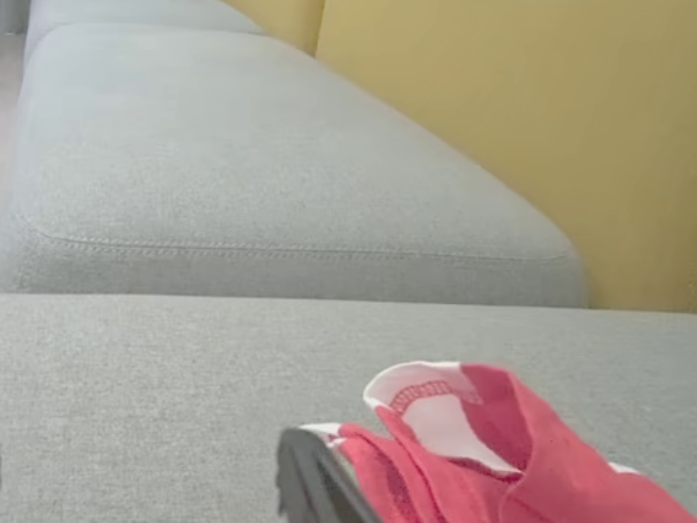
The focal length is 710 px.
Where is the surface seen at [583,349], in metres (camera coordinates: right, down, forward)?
(0.129, 0.053, 0.450)

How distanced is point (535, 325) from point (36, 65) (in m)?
0.998

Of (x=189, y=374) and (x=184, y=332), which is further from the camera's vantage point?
(x=184, y=332)

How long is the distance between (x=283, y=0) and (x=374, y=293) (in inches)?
52.94

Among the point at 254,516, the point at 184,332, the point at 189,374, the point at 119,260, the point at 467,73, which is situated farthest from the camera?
the point at 467,73

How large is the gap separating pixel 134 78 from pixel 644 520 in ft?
2.951

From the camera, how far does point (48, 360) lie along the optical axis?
1.069 ft

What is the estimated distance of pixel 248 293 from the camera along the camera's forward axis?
61.4cm

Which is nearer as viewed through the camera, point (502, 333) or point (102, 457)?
point (102, 457)

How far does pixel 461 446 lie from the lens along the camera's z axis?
8.58 inches

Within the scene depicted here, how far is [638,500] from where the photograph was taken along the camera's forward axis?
8.15 inches

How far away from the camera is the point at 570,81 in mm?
889

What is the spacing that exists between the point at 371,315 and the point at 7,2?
349.5 cm

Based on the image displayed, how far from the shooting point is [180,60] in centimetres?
113.3

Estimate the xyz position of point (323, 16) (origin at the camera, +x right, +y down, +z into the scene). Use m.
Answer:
(-0.062, -0.505, 1.630)

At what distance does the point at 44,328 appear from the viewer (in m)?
0.358

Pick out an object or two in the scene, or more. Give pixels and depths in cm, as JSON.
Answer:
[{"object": "mustard-yellow padded backrest", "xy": [652, 87], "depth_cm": 78.4}]

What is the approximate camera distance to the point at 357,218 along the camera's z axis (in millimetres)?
679
